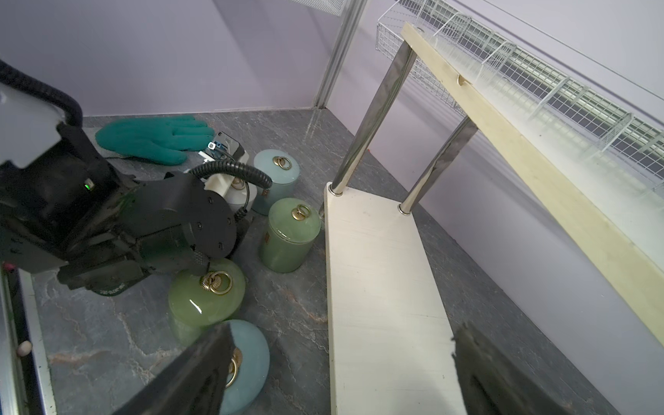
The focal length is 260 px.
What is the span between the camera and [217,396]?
9.2cm

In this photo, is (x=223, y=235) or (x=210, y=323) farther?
(x=210, y=323)

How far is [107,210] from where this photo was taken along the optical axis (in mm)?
207

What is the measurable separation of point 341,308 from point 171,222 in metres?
0.24

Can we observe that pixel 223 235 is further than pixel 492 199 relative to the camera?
No

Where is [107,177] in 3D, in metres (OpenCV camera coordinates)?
(-0.183, -0.024, 0.216)

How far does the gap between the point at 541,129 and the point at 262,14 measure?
1.998ft

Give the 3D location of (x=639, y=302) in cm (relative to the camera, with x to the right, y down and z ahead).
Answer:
(11.3, 3.2, 9.3)

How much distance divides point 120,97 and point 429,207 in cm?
73.8

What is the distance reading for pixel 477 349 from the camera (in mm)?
79

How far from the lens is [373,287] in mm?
402

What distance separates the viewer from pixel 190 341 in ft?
1.00

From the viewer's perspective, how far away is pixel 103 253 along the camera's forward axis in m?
0.19

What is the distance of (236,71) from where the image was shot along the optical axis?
623 mm

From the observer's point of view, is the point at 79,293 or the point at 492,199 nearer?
the point at 79,293

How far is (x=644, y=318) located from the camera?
9.1cm

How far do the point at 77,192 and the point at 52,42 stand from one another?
408 mm
